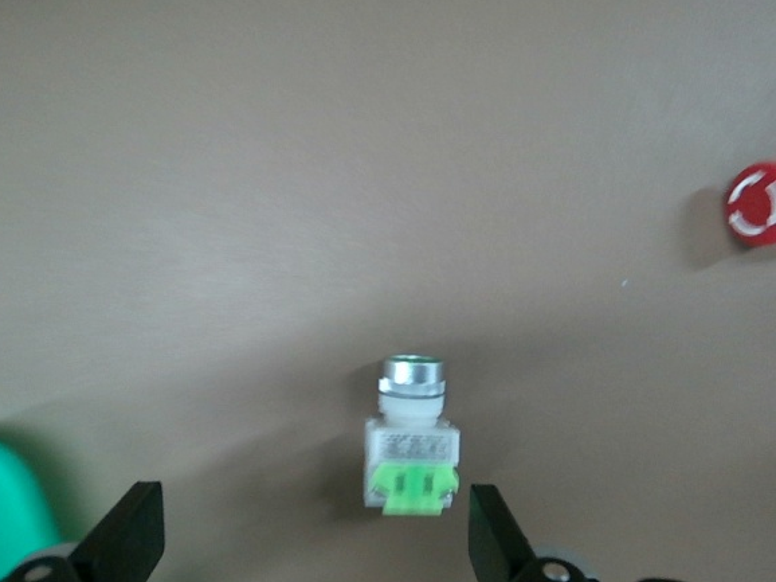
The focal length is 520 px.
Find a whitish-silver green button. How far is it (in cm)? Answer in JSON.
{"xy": [410, 446], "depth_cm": 20.7}
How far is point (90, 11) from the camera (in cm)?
23.7
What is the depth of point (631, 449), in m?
0.256
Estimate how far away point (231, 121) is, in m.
0.242
